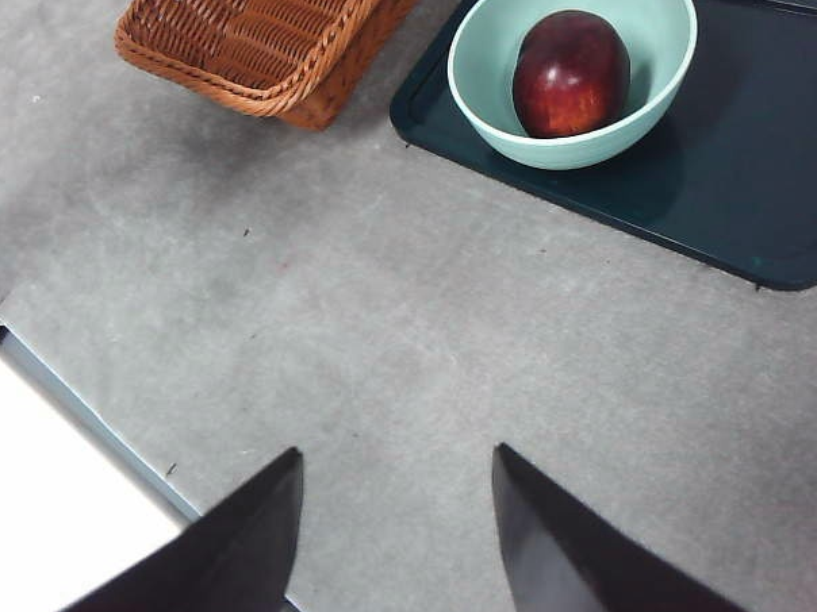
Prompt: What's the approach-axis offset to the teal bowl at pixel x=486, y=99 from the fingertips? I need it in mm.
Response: 254 mm.

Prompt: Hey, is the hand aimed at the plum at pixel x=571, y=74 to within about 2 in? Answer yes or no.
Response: No.

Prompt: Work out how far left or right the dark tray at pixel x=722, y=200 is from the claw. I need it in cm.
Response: Right: 16.3 cm.

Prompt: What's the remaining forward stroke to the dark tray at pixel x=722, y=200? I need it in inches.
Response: 8.0 in.

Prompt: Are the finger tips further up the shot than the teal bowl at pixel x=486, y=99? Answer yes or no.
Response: No.

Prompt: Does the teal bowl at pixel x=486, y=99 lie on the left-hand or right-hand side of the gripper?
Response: Right.

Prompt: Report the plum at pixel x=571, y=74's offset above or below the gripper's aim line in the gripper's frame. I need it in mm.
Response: Up: 76 mm.

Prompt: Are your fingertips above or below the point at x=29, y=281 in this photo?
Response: Below.

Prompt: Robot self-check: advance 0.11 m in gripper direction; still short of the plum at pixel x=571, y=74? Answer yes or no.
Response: Yes.

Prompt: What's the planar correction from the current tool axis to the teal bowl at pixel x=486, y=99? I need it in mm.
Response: Right: 50 mm, then up: 64 mm.

